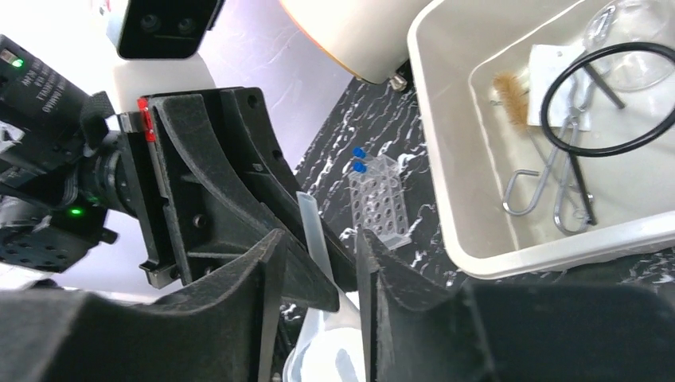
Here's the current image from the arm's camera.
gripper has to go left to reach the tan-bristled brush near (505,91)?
No

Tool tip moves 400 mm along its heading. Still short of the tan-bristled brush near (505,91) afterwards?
No

